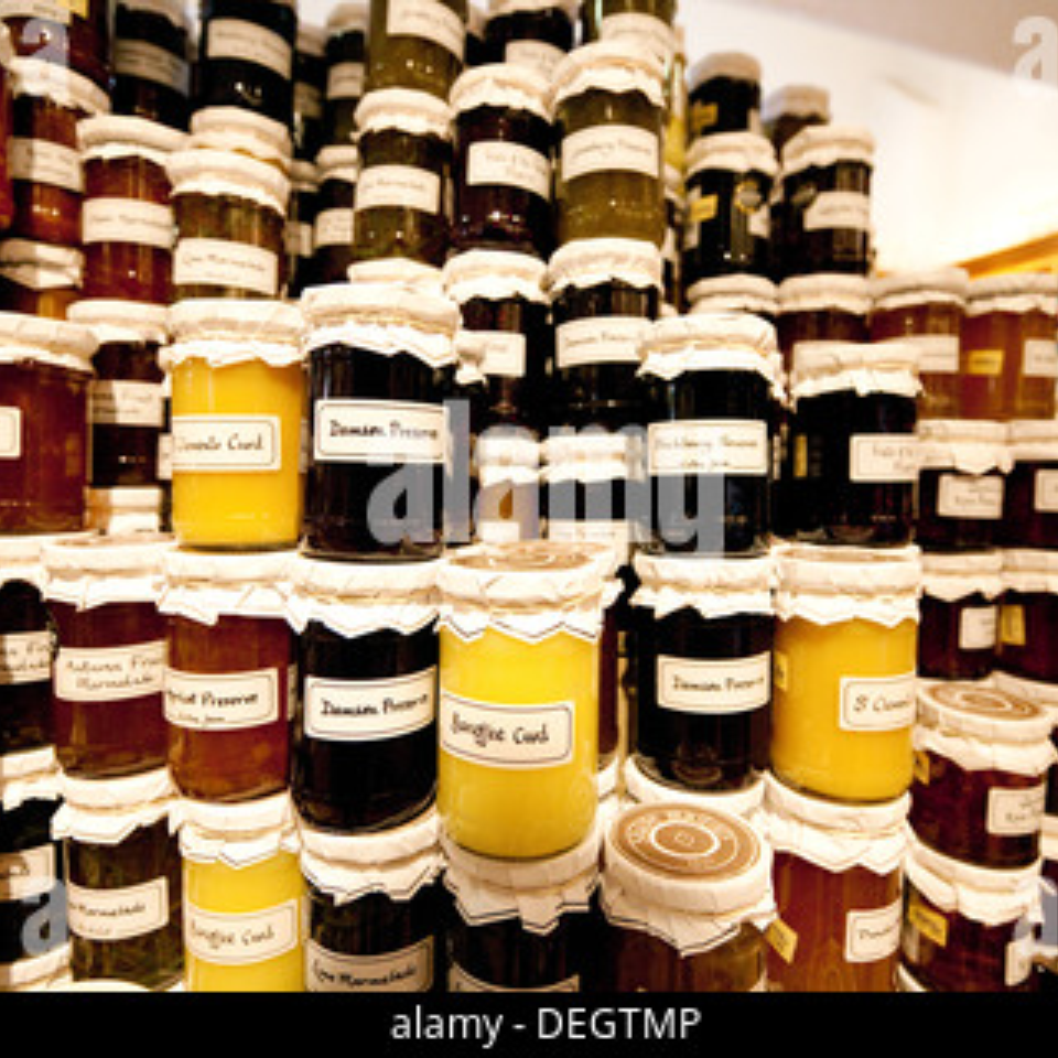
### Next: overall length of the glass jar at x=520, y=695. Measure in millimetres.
Roughly 123 millimetres

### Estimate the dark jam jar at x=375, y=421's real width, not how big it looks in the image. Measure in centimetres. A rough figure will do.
Roughly 6 centimetres

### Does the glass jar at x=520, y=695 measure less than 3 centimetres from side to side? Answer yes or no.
No

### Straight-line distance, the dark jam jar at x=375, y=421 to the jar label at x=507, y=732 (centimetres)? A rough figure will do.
Roughly 13 centimetres

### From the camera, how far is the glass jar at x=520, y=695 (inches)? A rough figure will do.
Roughly 12 inches

